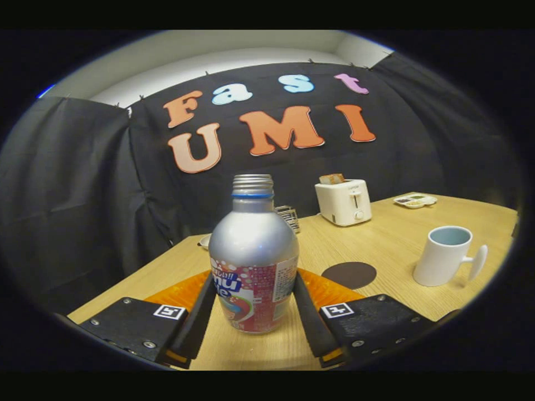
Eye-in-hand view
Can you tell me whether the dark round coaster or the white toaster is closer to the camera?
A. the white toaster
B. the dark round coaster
B.
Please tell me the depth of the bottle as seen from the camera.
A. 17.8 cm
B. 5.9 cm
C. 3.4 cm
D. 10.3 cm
D.
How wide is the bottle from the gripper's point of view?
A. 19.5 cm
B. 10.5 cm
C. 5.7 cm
C.
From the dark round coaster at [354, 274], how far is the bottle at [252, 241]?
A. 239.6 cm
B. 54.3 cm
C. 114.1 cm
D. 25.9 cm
D.
